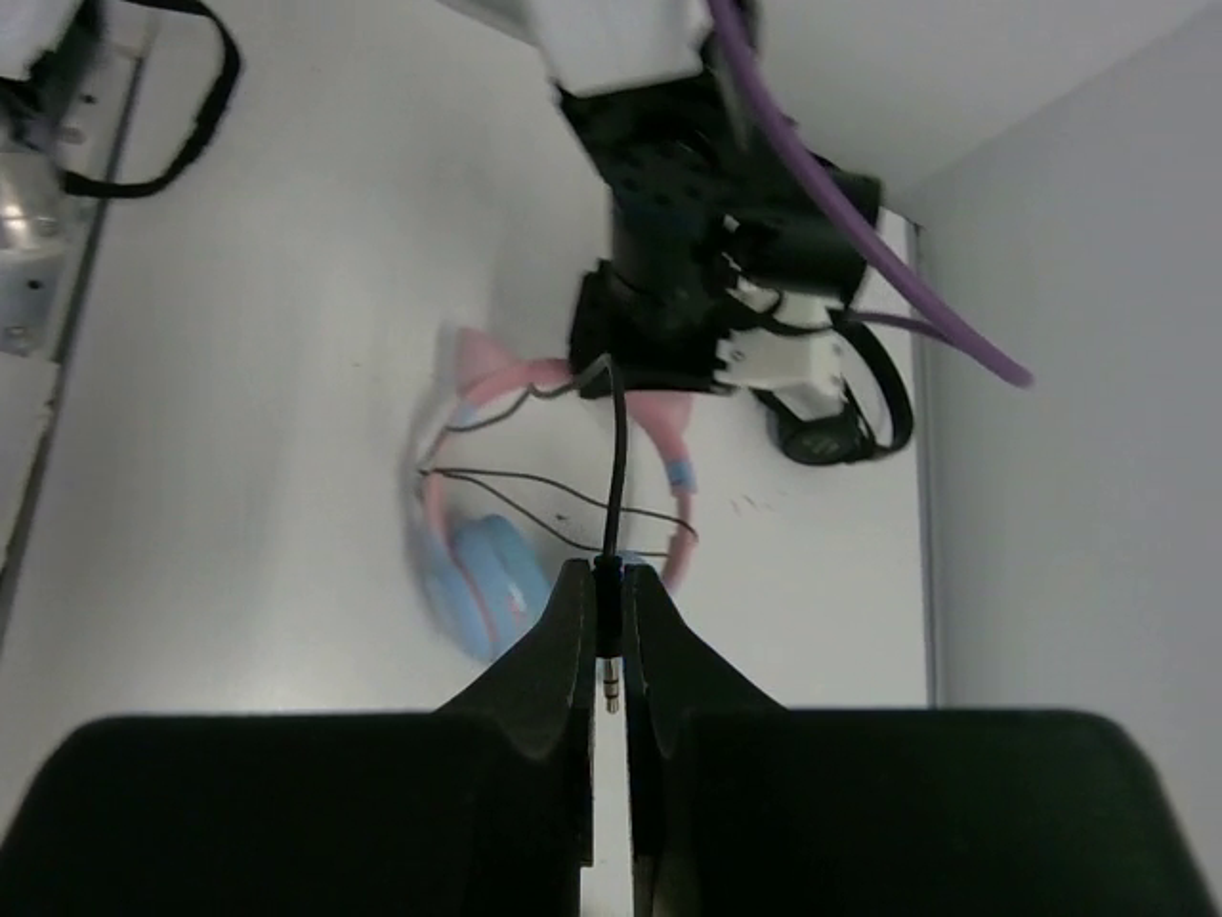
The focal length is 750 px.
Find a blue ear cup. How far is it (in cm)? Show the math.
Location: (493, 553)
Opposite edges: (477, 591), (538, 569)
Size in pixels = √((538 − 477)² + (591 − 569)²) = 65 px
Physical size ≈ 3.8 cm
Distance = focal length × physical size / size in pixels = 750 × 3.8 / 65 = 43.8 cm
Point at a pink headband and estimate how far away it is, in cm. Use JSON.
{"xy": [545, 373], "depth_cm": 49.6}
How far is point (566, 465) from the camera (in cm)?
55.9
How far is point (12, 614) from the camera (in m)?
0.38
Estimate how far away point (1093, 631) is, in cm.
65.5
